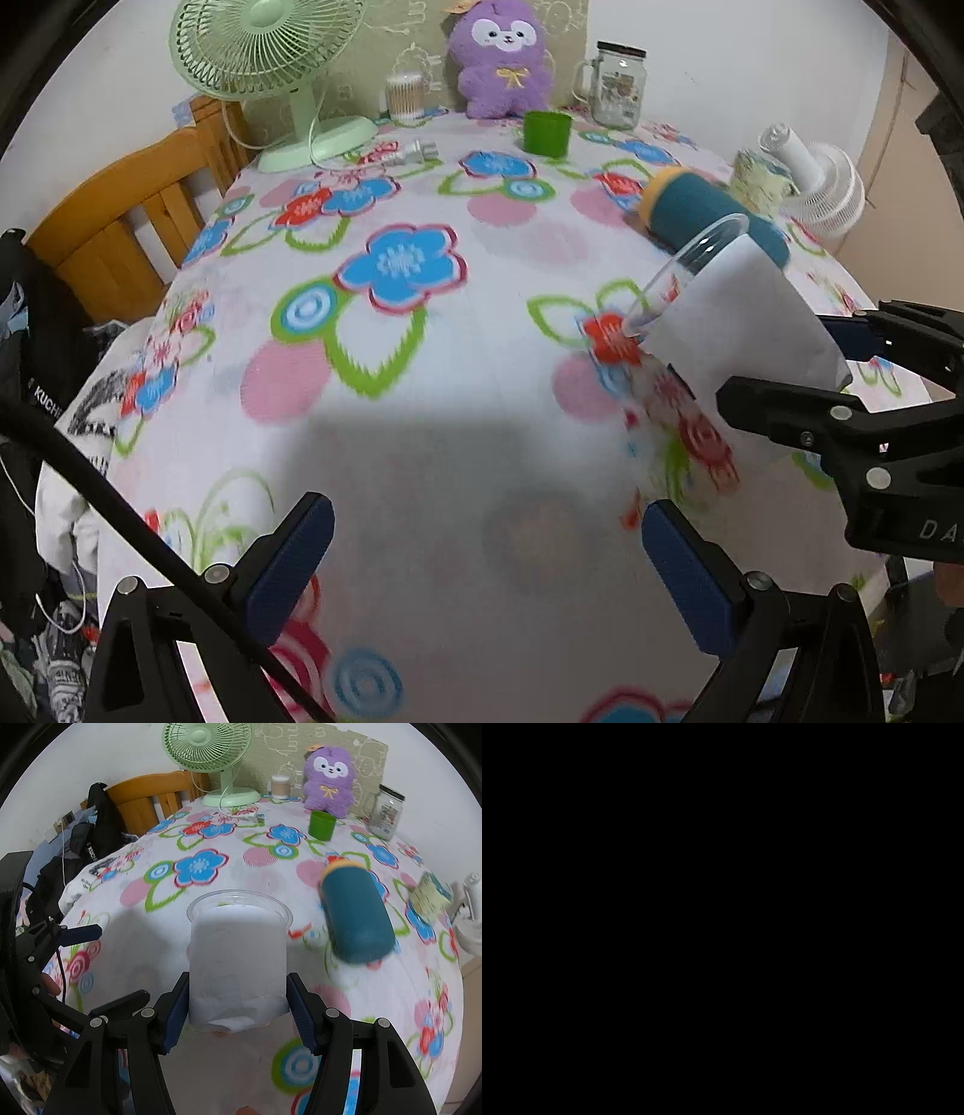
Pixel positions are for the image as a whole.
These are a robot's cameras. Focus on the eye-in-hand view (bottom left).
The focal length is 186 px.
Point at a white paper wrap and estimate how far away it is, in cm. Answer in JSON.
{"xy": [237, 961], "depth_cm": 9.2}
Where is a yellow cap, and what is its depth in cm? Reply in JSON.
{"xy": [342, 864], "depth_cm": 17.3}
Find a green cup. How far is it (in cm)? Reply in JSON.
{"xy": [322, 824], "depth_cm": 27.5}
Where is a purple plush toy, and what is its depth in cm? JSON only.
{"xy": [328, 780], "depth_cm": 30.7}
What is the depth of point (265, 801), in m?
0.436
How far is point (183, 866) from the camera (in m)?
0.271
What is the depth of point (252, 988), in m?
0.087
